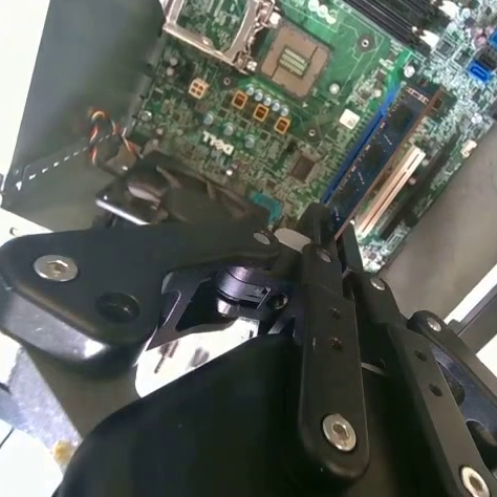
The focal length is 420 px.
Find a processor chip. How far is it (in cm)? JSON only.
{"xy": [295, 61], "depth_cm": 30.7}
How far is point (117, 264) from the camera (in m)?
0.079
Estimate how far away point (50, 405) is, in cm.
6.3
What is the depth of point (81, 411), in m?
0.062
